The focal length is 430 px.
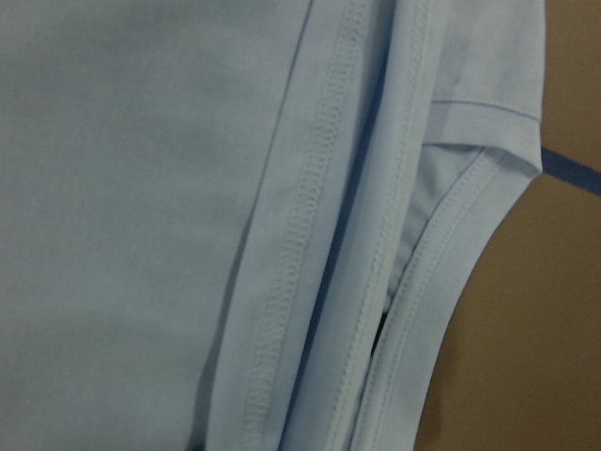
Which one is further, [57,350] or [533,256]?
[533,256]

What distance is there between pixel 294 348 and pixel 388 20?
122 mm

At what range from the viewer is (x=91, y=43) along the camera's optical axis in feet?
0.454

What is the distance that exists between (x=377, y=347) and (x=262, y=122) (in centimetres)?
8.9

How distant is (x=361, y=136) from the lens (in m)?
0.155

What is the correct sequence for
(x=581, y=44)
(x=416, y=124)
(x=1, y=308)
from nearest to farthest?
(x=1, y=308)
(x=416, y=124)
(x=581, y=44)

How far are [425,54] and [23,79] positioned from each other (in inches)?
5.29

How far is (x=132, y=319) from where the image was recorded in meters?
0.136

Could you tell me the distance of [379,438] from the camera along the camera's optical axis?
0.501ft

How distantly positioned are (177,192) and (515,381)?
144mm

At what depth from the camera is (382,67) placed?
0.520ft

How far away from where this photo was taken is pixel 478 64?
169mm

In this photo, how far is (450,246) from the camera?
16.4 centimetres

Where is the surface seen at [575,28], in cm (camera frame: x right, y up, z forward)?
(11.5, 8.2, 18.2)

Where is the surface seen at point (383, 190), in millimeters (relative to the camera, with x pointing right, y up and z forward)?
(29, 12, 154)

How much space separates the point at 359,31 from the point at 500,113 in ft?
0.205

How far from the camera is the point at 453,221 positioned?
164 millimetres

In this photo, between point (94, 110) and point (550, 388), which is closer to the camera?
point (94, 110)

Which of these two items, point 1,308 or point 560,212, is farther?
point 560,212

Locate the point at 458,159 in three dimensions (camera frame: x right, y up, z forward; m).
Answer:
(0.060, 0.025, 0.166)

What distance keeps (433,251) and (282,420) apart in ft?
0.264

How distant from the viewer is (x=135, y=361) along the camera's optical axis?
0.445 feet

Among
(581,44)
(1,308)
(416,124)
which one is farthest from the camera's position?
(581,44)
